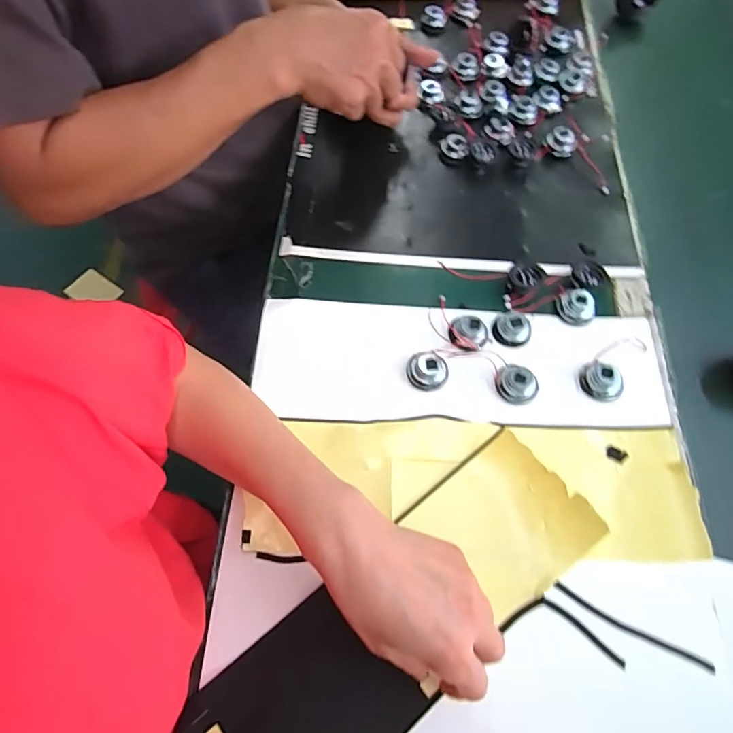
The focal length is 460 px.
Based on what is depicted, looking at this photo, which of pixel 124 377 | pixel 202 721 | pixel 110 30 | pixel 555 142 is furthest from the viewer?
pixel 555 142

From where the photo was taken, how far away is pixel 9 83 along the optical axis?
0.338 meters

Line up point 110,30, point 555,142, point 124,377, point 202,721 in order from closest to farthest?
1. point 124,377
2. point 202,721
3. point 110,30
4. point 555,142

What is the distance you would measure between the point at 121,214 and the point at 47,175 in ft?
0.644

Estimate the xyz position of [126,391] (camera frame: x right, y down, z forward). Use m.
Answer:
(-0.141, 0.015, 0.271)

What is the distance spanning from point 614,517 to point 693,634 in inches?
3.59

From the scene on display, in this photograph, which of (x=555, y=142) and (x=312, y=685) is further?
(x=555, y=142)

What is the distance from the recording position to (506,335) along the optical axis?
1.422 ft

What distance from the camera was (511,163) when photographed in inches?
21.55

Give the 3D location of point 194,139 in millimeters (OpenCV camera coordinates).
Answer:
(-153, -202, 409)

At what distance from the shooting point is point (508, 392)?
0.411 meters

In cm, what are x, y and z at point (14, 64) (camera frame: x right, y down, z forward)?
(-25.6, -22.0, 33.5)

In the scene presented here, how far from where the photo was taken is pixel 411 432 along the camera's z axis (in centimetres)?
39.7

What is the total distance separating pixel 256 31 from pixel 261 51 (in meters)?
0.017

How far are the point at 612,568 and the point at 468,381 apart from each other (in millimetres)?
184

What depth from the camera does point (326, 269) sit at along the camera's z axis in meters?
0.470

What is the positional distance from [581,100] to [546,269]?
0.935ft

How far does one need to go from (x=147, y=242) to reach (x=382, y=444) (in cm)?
43.8

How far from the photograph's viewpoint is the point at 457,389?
0.415 metres

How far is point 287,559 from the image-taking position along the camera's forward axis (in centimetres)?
35.3

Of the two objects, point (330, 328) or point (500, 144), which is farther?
point (500, 144)

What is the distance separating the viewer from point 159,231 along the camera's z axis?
59.9 centimetres

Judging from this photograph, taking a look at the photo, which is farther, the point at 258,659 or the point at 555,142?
the point at 555,142
